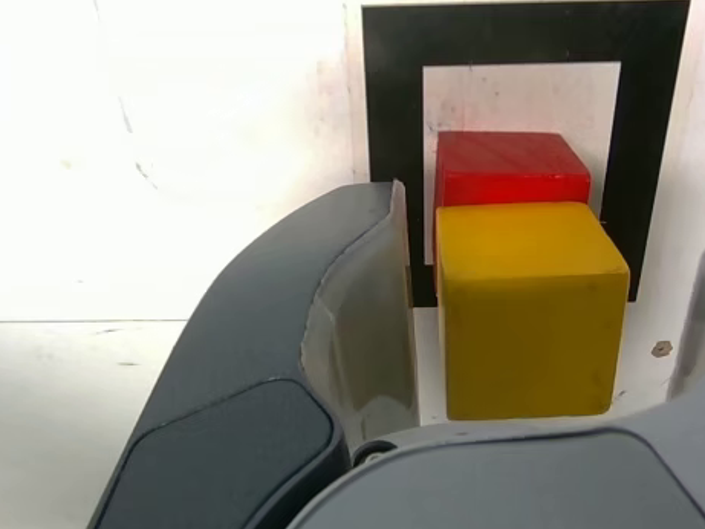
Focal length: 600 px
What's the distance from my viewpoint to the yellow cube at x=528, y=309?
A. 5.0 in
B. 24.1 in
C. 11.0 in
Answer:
A. 5.0 in
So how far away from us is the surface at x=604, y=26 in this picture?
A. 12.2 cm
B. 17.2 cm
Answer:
B. 17.2 cm
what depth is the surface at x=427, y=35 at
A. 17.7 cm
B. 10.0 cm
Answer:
A. 17.7 cm
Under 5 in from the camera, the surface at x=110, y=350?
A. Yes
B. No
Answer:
B. No
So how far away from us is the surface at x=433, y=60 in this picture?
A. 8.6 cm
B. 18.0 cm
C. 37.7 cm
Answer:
B. 18.0 cm
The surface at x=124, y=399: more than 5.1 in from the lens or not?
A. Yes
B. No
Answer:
A. Yes
